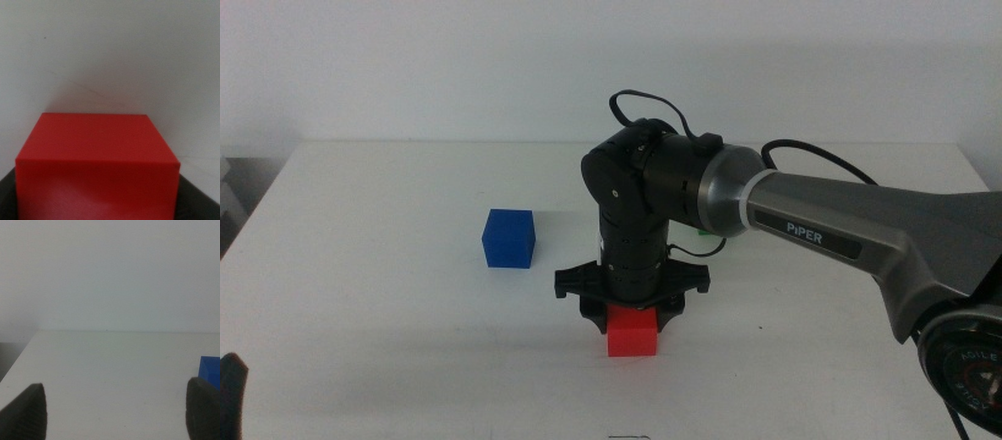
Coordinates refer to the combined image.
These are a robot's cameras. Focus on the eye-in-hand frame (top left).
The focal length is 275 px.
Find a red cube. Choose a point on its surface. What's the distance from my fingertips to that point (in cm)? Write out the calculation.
Where the fingertips would meet: at (89, 185), depth: about 11.9 cm
Red cube: at (96, 159), depth: about 8.8 cm
Ahead = object depth - fingertip depth = 8.8 - 11.9 = -3.1 cm
Right of the fingertips: about 0.0 cm
Down from the fingertips: about -1.7 cm
Straight-line distance = sqrt(ahead^2 + right^2 + down^2) = sqrt((-3.1)^2 + 0.0^2 + (-1.7)^2) = 3.5 cm
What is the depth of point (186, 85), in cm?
12.9
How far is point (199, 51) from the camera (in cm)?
12.6
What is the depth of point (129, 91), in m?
0.129
